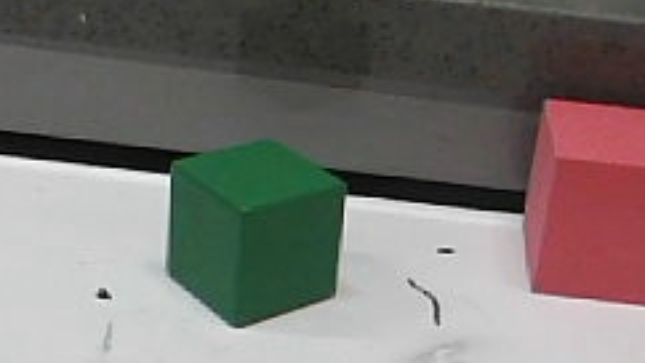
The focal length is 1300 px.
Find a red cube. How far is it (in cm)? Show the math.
Pixel: (617, 193)
Edge pixels: (605, 297), (628, 109)
Apparent size = sqrt((628 - 605)^2 + (297 - 109)^2) = 189 px
Actual size: about 7.8 cm
Depth = focal length * actual size / apparent size = 1300 * 7.8 / 189 = 53.7 cm
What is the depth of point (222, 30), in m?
0.558
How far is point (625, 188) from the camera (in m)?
0.495
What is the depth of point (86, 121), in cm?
58.7
